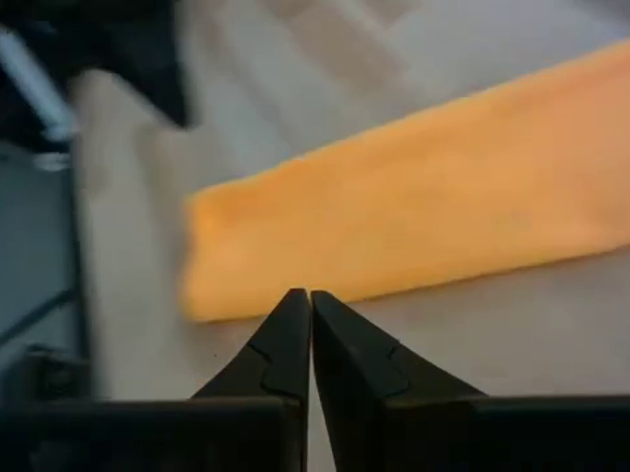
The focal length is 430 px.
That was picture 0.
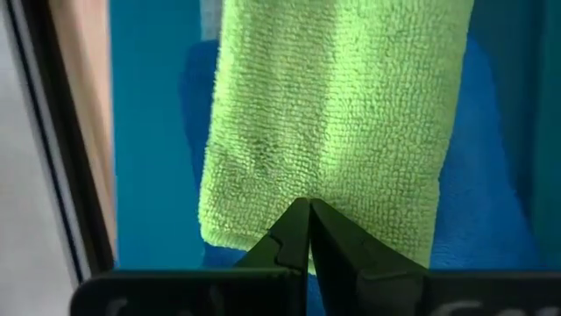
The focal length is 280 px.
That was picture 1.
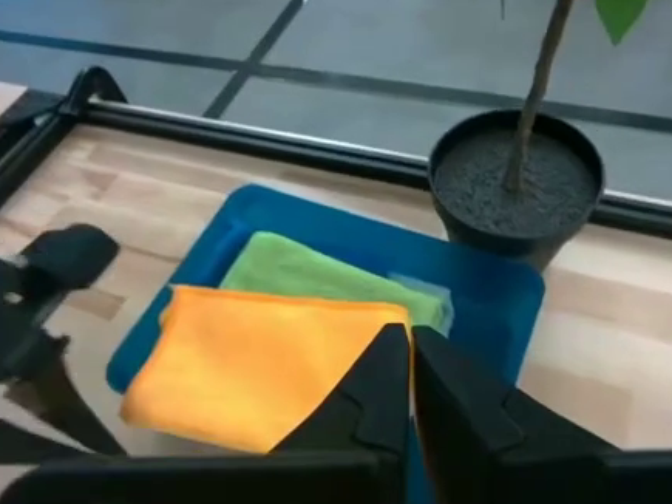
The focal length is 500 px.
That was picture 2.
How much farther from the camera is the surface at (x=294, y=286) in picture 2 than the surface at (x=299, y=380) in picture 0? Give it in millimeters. 305 mm
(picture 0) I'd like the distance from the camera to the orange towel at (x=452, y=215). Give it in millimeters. Roughly 223 mm
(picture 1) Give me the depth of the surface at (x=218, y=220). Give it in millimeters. Roughly 111 mm
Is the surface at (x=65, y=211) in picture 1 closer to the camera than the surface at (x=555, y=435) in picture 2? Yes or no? No
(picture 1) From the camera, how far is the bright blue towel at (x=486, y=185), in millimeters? Roughly 124 mm
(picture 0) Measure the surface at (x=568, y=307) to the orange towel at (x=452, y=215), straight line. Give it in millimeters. Roughly 66 mm
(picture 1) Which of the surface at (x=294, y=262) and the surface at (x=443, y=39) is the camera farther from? The surface at (x=443, y=39)
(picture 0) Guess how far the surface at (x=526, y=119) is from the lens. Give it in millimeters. Roughly 235 mm
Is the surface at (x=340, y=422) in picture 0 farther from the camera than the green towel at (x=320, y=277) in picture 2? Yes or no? No
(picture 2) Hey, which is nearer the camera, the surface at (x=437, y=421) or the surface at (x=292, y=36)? The surface at (x=437, y=421)
